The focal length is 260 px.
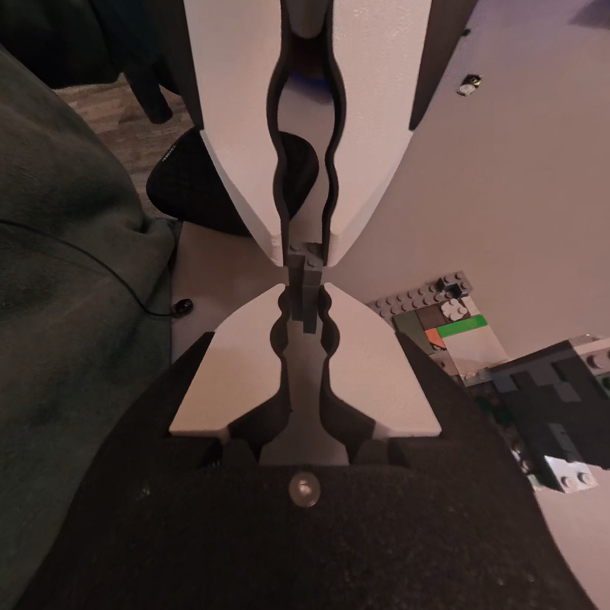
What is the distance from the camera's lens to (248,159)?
0.291 feet

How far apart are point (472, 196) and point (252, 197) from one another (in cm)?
21.2

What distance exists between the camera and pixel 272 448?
0.171 m

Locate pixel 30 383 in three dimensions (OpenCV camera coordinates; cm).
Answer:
(-12.7, 3.6, 12.1)

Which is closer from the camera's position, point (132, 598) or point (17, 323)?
point (132, 598)

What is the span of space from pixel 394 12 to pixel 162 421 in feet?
0.402

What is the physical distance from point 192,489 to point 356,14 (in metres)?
0.120

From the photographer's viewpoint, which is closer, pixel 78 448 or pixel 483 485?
pixel 483 485

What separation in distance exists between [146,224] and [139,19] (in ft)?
0.511

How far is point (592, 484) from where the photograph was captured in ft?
0.409

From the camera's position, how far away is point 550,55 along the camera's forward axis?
273 mm

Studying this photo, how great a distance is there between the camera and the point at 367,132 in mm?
84

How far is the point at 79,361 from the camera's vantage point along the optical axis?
0.140 metres

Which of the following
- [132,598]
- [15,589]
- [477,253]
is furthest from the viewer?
[477,253]

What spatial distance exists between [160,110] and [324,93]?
182.1 cm

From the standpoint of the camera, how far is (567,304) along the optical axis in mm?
175

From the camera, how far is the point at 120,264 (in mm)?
183

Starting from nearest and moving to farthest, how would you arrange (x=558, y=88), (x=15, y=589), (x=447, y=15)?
(x=447, y=15) < (x=15, y=589) < (x=558, y=88)

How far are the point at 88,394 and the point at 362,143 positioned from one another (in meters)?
0.178

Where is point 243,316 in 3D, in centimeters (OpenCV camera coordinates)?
(-2.4, 0.4, 10.3)

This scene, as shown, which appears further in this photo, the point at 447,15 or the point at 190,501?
the point at 447,15

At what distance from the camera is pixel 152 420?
6.6 cm

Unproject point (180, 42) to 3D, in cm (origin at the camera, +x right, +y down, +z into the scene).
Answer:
(-3.6, -7.5, 7.4)
